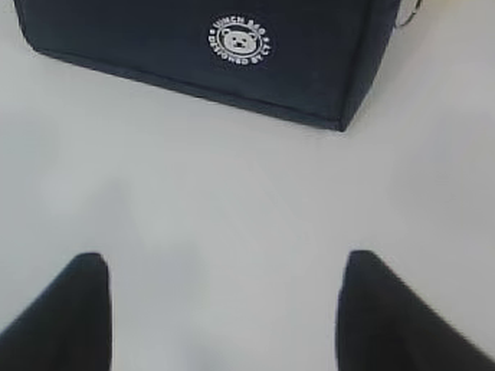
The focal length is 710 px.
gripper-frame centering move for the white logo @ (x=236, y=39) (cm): 1.1 to the right / 2.7 down
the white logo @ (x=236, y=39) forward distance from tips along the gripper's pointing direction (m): 0.277
